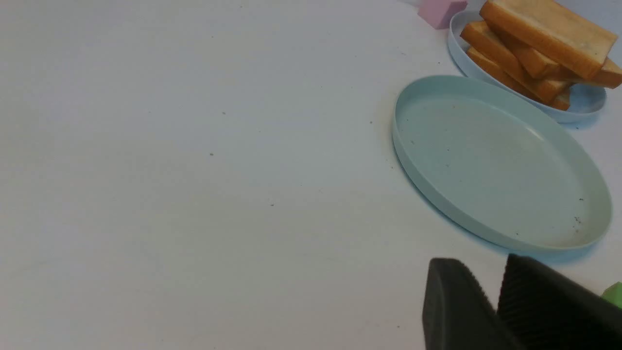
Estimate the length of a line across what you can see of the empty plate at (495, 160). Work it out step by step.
Physical span ≈ 18.2 cm
Edge pixels: (396, 101), (604, 235)
Span in the image = √((604 - 396)² + (235 - 101)²) = 247 px
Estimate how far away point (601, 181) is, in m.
0.360
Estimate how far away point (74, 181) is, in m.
0.239
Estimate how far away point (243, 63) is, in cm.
35.7
